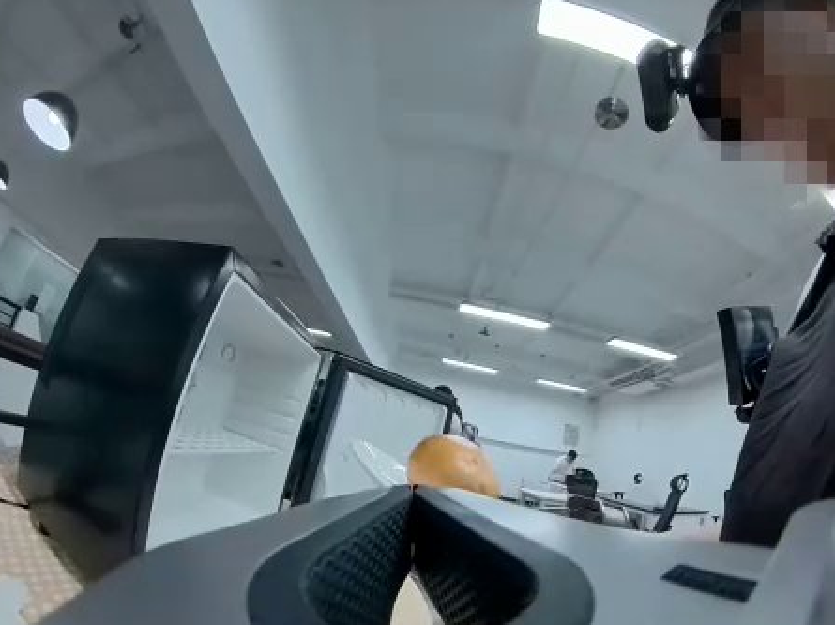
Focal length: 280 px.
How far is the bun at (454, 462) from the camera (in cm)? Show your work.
Physical size ≈ 6.7 cm
Endpoints: (410, 457), (492, 468)
Size in pixels = √((492 − 410)² + (468 − 457)²) = 83 px
Depth = focal length × physical size / size in pixels = 280 × 6.7 / 83 = 22.6 cm
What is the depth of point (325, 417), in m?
0.634
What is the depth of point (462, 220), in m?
3.186
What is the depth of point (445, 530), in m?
0.085
